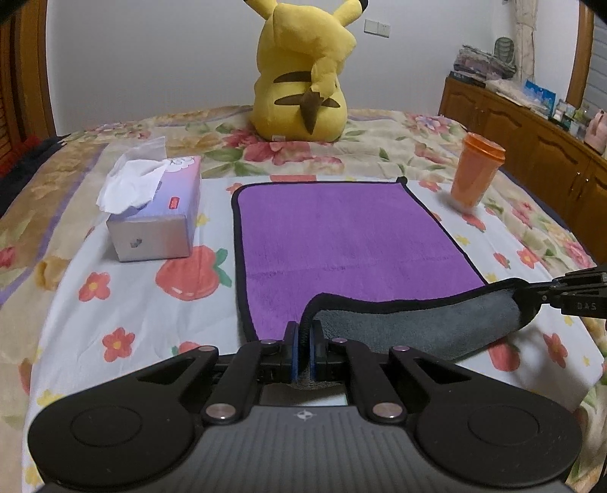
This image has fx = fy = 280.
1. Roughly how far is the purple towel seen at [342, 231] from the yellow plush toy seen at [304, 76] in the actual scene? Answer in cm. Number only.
42.5
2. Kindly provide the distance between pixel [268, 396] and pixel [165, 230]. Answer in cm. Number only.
18.8
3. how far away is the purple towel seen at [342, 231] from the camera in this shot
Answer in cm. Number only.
35.0
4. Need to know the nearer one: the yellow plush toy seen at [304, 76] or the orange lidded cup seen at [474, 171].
orange lidded cup
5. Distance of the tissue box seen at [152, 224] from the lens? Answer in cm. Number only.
25.2
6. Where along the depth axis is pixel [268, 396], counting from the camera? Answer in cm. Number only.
19.8
